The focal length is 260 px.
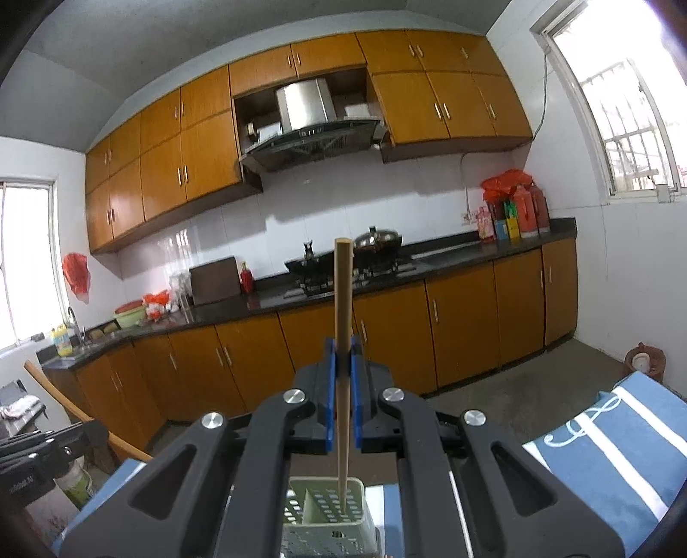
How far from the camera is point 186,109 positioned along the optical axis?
1.31m

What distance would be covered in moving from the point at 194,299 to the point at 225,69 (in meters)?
1.74

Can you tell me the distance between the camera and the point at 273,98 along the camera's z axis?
57.60 inches

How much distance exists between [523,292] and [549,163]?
95.6 centimetres

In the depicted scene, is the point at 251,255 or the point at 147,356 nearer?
the point at 147,356

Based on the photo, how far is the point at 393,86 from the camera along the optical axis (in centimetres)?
130.0

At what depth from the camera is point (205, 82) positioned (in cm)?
127.5

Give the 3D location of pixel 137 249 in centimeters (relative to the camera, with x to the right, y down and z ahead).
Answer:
(-183.8, -27.4, 183.6)

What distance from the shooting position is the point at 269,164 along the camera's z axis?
1.57 metres

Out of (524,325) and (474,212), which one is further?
(474,212)

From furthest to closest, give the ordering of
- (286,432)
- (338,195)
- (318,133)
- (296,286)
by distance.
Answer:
(338,195)
(296,286)
(318,133)
(286,432)

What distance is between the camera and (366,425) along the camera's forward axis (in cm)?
7.3

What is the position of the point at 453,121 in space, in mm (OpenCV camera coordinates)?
(692, -993, 1329)

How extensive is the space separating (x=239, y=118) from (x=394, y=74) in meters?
1.05

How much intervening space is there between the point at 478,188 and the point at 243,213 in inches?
69.70

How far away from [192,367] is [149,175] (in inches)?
52.83

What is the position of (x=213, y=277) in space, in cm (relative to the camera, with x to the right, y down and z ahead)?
(-95.9, -1.7, 179.7)

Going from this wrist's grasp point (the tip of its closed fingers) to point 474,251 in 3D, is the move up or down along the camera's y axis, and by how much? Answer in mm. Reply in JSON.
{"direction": "up", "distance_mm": 205}

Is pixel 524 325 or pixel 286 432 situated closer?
pixel 286 432

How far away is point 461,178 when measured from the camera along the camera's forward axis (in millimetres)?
1729

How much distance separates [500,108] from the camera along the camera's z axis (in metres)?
1.29

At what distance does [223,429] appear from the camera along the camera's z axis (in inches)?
2.52

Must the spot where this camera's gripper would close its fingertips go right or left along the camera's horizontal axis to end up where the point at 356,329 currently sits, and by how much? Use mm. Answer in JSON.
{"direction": "right", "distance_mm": 67}

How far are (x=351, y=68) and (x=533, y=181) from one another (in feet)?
4.94

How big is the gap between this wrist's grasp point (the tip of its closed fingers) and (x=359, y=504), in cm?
19.6

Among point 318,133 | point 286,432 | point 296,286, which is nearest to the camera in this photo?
point 286,432

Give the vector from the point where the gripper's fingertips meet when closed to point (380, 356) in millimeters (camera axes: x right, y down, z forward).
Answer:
(196, 362, 1205)
